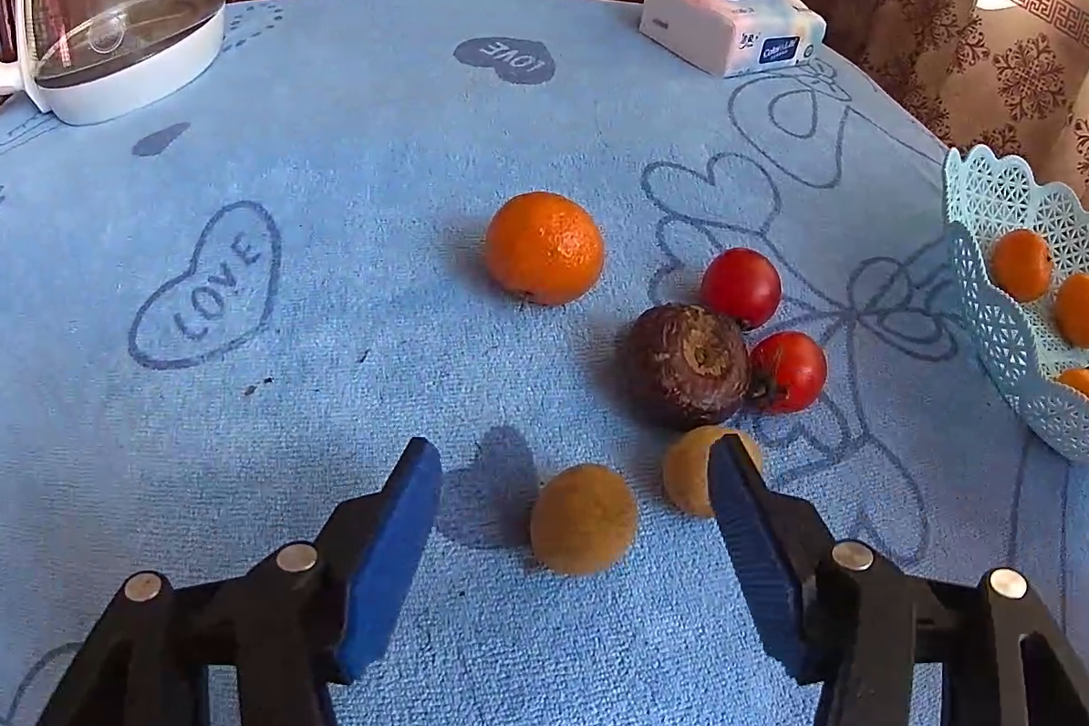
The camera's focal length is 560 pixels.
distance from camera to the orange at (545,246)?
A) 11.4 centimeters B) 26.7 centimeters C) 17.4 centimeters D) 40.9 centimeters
C
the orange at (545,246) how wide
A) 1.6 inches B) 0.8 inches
A
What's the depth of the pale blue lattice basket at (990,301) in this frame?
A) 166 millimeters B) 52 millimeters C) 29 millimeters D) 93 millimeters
A
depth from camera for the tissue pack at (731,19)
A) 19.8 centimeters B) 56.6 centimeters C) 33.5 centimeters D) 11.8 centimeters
C
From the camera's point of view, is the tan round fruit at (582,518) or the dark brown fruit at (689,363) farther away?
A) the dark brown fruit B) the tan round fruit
A
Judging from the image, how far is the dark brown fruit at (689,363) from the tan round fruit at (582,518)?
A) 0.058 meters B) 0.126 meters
A
